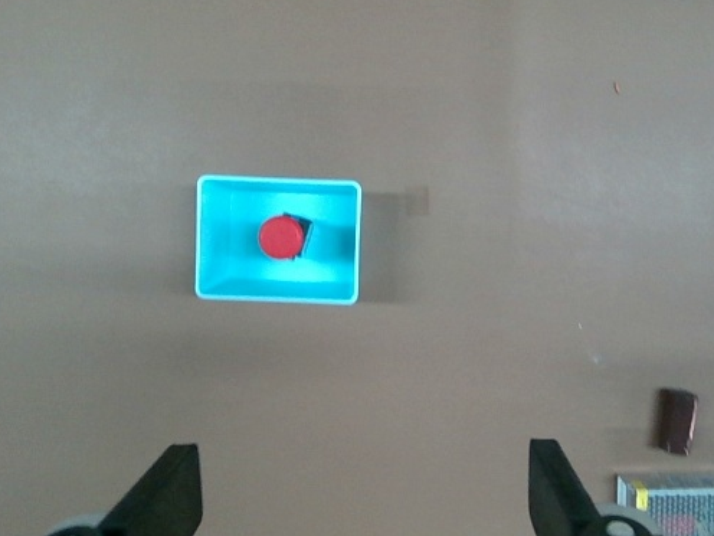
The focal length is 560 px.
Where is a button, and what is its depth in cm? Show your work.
Pixel: (281, 239)
Endpoints: (259, 237), (304, 237)
Size in pixels = 304 − 259 = 45 px
True size ≈ 3.8 cm
Distance = focal length × true size / size in pixels = 560 × 3.8 / 45 = 47.3 cm
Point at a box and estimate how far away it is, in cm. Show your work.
Pixel: (218, 239)
Endpoints: (197, 236), (361, 243)
Size in pixels = √((361 − 197)² + (243 − 236)²) = 164 px
True size ≈ 15.5 cm
Distance = focal length × true size / size in pixels = 560 × 15.5 / 164 = 52.9 cm
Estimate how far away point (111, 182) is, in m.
0.553
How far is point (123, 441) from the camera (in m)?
0.568
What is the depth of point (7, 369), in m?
0.561
